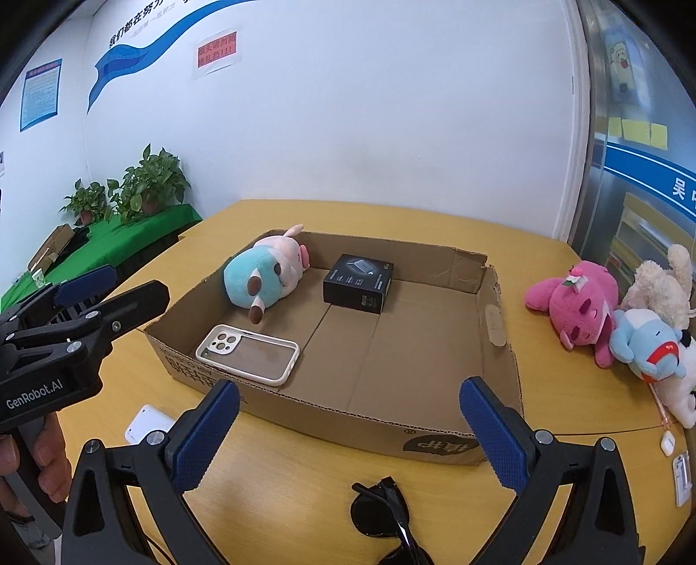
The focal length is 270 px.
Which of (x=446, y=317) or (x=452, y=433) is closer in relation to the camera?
(x=452, y=433)

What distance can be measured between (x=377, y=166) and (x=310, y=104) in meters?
0.34

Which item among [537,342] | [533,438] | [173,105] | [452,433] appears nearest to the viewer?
[533,438]

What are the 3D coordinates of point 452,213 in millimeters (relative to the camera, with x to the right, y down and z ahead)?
(365, -306, 849)

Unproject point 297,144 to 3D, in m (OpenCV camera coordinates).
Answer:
(-0.188, -0.571, 0.844)

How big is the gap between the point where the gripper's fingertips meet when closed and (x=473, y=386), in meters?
0.06

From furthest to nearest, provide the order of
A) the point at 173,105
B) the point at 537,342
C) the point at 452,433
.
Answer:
the point at 173,105, the point at 537,342, the point at 452,433

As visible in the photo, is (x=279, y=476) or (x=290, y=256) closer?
(x=279, y=476)

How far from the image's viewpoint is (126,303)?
0.09 metres

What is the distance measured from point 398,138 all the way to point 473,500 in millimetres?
924

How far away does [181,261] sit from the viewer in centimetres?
59.7

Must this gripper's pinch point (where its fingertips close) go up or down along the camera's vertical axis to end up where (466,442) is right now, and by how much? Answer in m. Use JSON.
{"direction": "down", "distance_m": 0.084}

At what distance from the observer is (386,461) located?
0.24 metres

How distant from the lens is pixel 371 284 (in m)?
0.42

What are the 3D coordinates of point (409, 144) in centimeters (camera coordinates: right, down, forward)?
(20.0, -51.3, 75.1)

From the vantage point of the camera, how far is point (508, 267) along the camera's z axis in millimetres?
560

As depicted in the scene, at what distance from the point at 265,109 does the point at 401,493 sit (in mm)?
1129

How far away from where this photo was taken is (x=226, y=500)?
7.61 inches

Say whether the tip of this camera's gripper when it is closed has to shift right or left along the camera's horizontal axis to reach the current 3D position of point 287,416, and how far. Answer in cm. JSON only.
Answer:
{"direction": "left", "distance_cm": 6.1}

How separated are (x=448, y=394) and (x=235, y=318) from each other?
0.34 metres

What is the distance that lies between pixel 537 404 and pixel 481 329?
0.15 meters

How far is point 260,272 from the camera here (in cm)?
37.3

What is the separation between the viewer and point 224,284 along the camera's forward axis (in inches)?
16.03

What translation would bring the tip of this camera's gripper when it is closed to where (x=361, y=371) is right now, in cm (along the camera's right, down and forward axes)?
(1.6, 5.5, 20.3)

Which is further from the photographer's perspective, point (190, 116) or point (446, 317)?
point (190, 116)

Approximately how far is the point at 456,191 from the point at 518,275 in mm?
411

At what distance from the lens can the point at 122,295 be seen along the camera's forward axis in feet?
0.29
